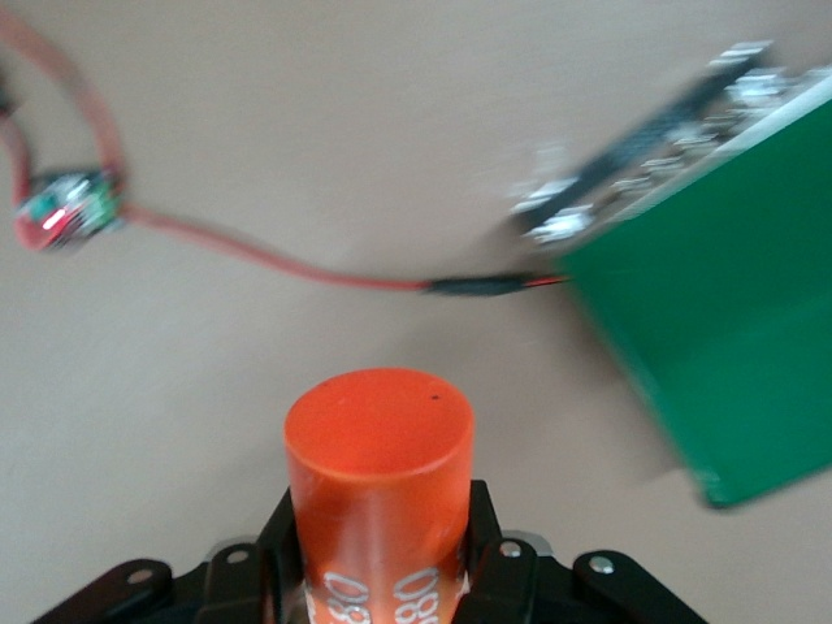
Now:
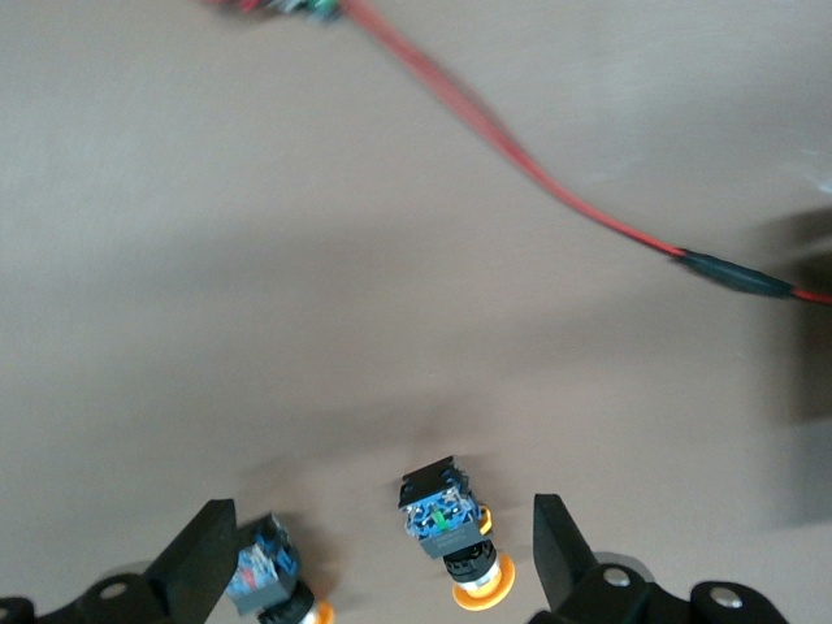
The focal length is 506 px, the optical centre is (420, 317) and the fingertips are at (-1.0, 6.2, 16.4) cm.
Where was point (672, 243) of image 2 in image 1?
[420, 279]
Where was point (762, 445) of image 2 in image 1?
[592, 410]
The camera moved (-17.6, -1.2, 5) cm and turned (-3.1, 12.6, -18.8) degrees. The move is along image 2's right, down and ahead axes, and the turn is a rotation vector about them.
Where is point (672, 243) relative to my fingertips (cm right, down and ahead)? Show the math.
In image 1: (420, 279)
Lens distortion: small
With the camera's turn undone = (420, 279) rotated by (3.1, -12.6, 18.8) degrees = (326, 234)
Parallax in x = 326 - 672 = -346 px
Pixels from centre = 326 - 420 = -94 px
Depth = (focal length * move right - pixels from centre * move ahead) / parallax = (506 * (-17.6) - (-94) * 5) / (-346) = (-8905.6 - (-470)) / (-346) = -8435.6 / (-346) = 24.4 cm
Right of the camera ≈ 12.3 cm
Down from the camera ≈ -3.6 cm
Offset = (right, down, depth) - fingertips = (12.3, -3.6, 24.4) - (-1.0, 6.2, 16.4) = (13.3, -9.8, 8.0) cm
Would the fingertips close on that exact spot? no
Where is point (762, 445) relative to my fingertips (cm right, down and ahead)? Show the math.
In image 1: (592, 410)
Lens distortion: small
With the camera's turn undone = (592, 410) rotated by (3.1, -12.6, 18.8) degrees = (443, 409)
Parallax in x = 443 - 762 = -319 px
Pixels from centre = 443 - 420 = 23 px
Depth = (focal length * move right - pixels from centre * move ahead) / parallax = (506 * (-17.6) - 23 * 5) / (-319) = (-8905.6 - 115) / (-319) = -9020.6 / (-319) = 28.3 cm
Right of the camera ≈ 19.4 cm
Down from the camera ≈ 7.2 cm
Offset = (right, down, depth) - fingertips = (19.4, 7.2, 28.3) - (-1.0, 6.2, 16.4) = (20.4, 1.0, 11.9) cm
Would the fingertips close on that exact spot? no
